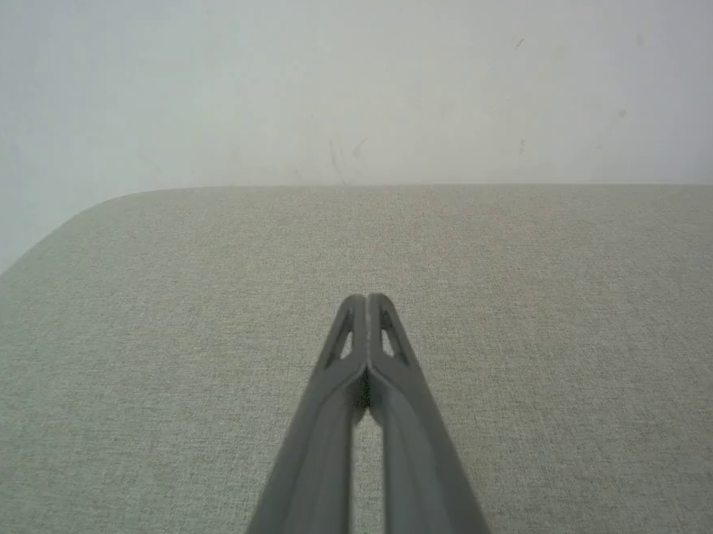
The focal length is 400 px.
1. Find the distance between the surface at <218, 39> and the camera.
about 54.3cm
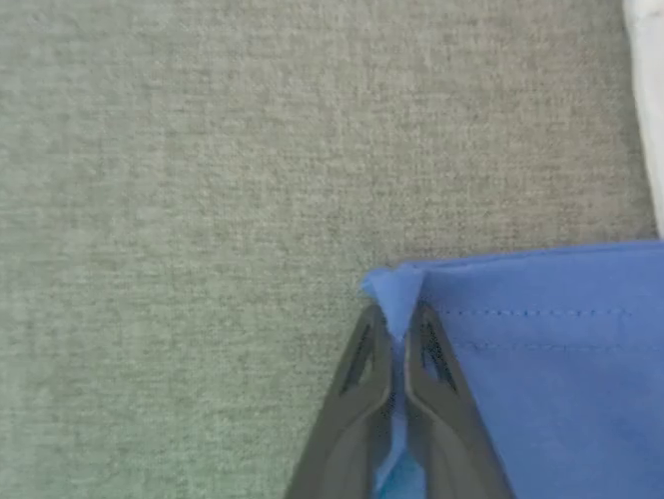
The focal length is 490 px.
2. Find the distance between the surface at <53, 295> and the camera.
about 10.6cm
